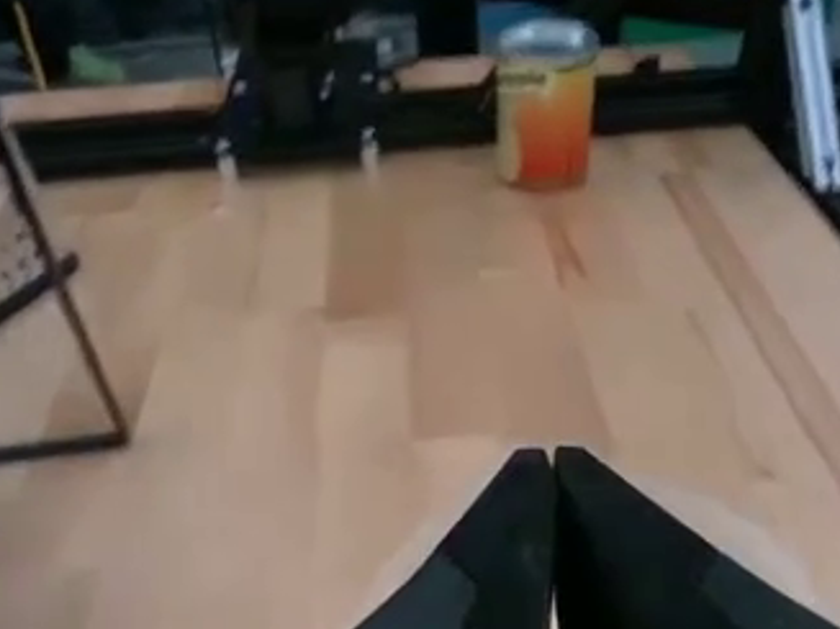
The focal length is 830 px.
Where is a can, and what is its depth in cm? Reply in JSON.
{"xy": [548, 44], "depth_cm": 53.5}
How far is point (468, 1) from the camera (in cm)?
89.4
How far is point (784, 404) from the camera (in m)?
0.417
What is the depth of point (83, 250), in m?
0.548
